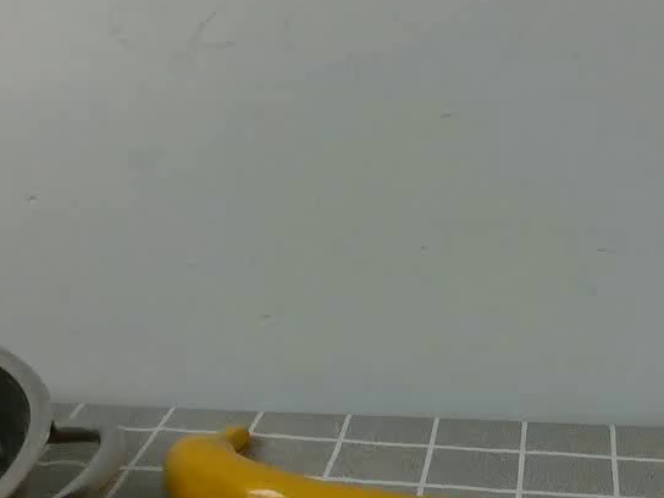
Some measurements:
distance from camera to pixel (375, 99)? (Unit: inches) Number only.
22.0
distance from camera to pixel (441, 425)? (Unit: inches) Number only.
23.5
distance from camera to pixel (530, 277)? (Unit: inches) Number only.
22.7
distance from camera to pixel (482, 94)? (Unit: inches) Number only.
21.6
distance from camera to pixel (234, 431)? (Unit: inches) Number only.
22.5
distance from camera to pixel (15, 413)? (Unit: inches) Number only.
18.6
